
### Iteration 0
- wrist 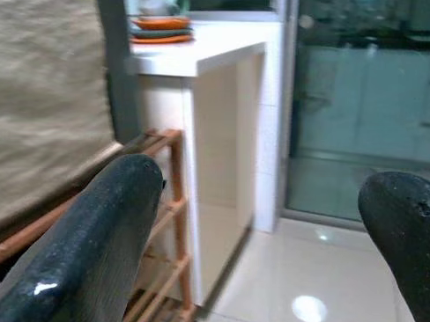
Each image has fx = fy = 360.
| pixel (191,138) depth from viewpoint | 79.4 centimeters. |
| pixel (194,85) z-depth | 76.0 centimeters. |

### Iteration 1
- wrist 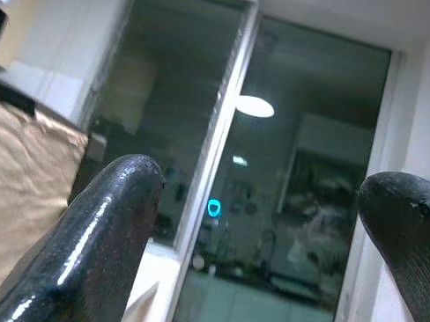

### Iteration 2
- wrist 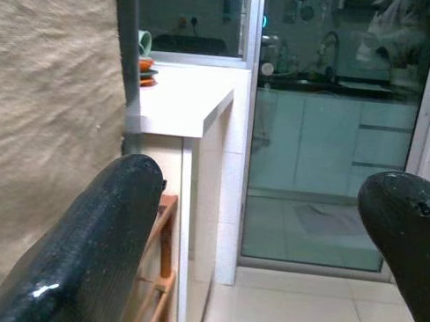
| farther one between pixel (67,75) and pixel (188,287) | Pixel (188,287). |
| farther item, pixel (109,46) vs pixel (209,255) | Pixel (209,255). |
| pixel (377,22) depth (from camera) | 99.8 centimeters. |
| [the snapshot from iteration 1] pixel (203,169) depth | 116.8 centimeters. |
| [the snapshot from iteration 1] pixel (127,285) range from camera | 8.0 centimeters. |
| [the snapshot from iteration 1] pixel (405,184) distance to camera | 8.1 centimeters. |
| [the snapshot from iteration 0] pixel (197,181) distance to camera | 84.0 centimeters. |
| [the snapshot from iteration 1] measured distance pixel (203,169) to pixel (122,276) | 109.3 centimeters. |
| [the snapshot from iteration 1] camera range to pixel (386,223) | 8.7 centimeters. |
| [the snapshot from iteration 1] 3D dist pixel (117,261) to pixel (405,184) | 6.6 centimeters. |
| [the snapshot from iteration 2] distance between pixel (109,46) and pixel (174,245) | 44.4 centimeters. |
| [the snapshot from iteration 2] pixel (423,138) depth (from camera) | 103.7 centimeters. |
